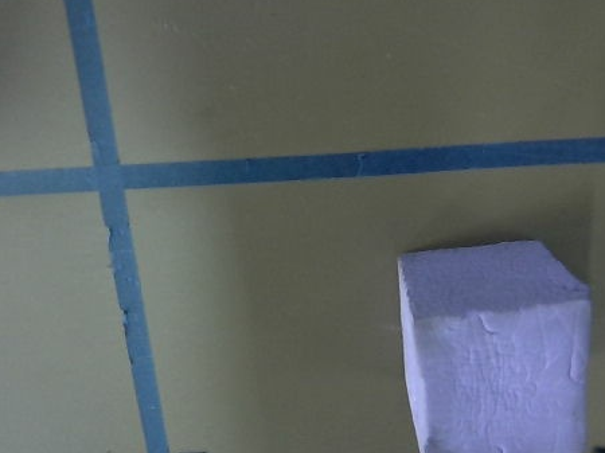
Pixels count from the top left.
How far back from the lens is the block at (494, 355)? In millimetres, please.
200
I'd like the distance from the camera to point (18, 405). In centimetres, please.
28.5
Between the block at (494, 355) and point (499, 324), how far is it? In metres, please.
0.012
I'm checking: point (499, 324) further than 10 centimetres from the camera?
yes
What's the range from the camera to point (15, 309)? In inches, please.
10.6
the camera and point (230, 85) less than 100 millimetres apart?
no
